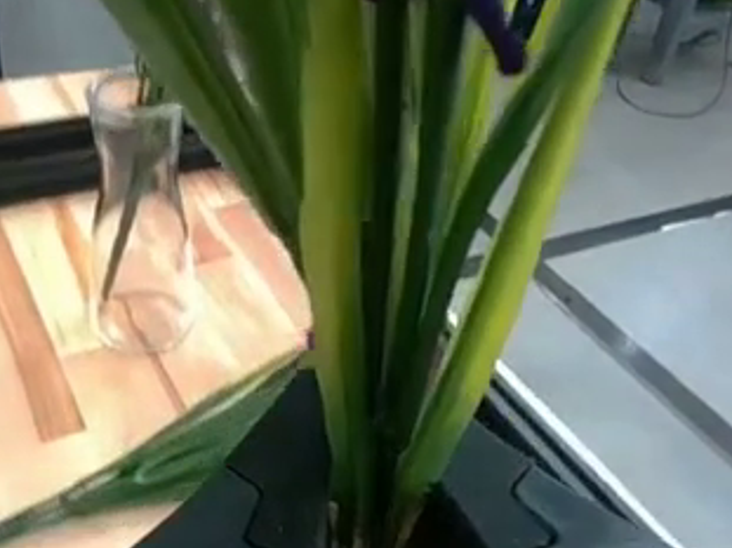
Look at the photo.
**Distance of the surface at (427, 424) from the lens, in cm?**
8cm.

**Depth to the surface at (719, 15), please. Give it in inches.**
127in.

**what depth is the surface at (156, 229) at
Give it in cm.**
38cm.

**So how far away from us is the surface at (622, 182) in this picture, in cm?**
246cm.

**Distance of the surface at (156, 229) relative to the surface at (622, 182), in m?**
2.28m.

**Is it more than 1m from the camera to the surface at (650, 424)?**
Yes.

